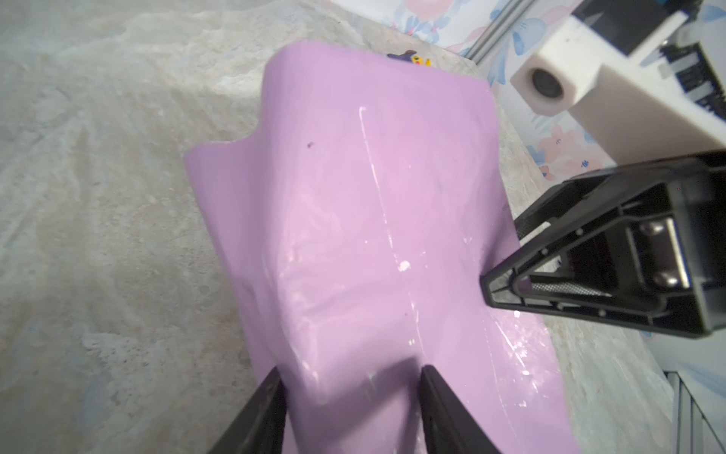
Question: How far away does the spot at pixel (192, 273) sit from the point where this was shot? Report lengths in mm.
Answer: ~151 mm.

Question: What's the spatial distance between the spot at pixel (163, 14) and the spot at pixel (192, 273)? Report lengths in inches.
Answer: ~8.4 in.

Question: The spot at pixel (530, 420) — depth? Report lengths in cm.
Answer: ~13.0 cm.

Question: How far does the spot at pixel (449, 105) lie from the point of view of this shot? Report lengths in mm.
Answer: ~123 mm.

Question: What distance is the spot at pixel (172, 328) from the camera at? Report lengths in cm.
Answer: ~13.7 cm.

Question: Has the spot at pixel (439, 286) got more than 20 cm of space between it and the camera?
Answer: No.

